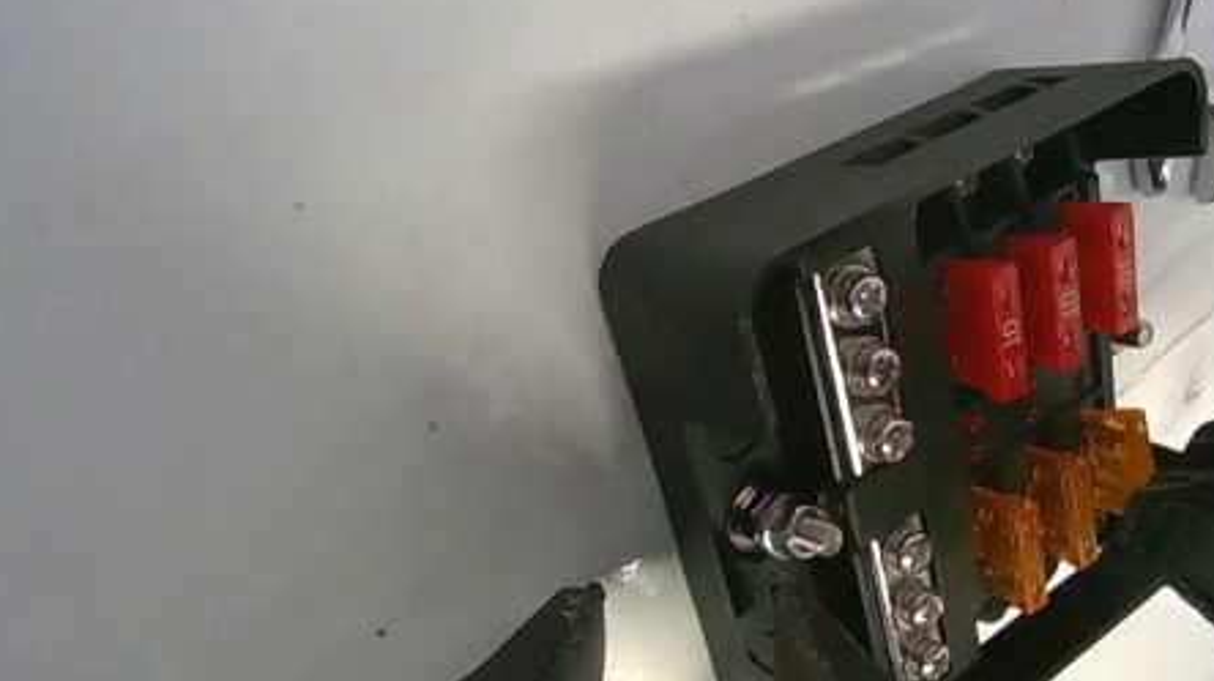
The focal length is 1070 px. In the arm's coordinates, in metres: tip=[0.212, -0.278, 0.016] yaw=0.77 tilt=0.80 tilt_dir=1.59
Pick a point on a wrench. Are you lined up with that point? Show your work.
Wrench: at (1207, 34)
Where the gripper would land if lowered straight down: (607, 576)
Offset right in the image ≈ 0.128 m
Offset up in the image ≈ 0.078 m
Image right, in the arm's axes = (cos(yaw), sin(yaw)) = (cos(0.77), sin(0.77)) = (0.718, 0.696)
Image up, in the arm's axes = (-sin(yaw), cos(yaw)) = (-0.696, 0.718)
Move = offset right · image right + offset up · image up = 0.128 · (0.718, 0.696) + 0.078 · (-0.696, 0.718) = (0.038, 0.145) m
New position = tip + move = (0.212, -0.278) + (0.038, 0.145) = (0.250, -0.133) m
Distance to move = √(0.038² + 0.145²) = 0.150 m
Lined up (within 0.02 m)? 0.150 ≥ 0.02, so no
